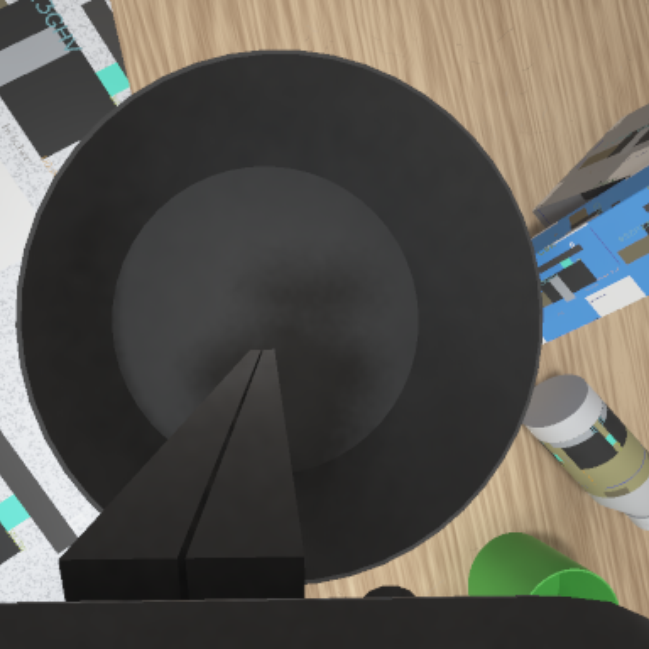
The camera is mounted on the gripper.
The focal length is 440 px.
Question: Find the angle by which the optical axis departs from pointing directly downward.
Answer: 15°

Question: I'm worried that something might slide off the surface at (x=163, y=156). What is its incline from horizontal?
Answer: 83°

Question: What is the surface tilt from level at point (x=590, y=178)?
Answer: 90°

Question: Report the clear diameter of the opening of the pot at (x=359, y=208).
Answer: 8.8 inches

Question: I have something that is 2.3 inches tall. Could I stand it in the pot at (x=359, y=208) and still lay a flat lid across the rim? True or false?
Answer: true

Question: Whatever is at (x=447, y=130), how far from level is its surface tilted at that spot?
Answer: 89°

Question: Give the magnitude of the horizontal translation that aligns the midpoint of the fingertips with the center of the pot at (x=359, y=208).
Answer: 1.1 inches

